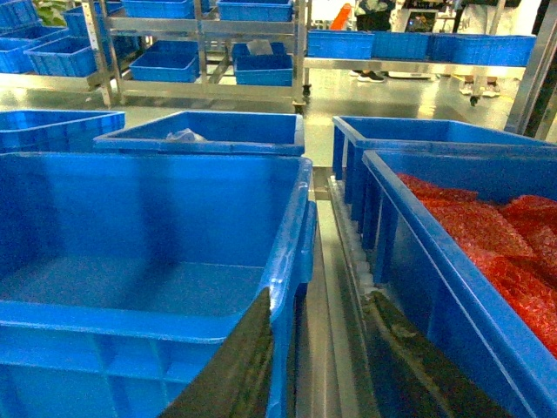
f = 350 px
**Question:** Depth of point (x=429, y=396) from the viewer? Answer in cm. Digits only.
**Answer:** 6.3

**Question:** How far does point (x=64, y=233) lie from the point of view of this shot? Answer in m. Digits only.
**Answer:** 0.514

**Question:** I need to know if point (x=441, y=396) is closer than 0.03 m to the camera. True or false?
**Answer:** False

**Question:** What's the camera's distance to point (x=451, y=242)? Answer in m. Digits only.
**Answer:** 0.248

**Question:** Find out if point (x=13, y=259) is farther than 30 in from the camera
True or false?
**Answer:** False

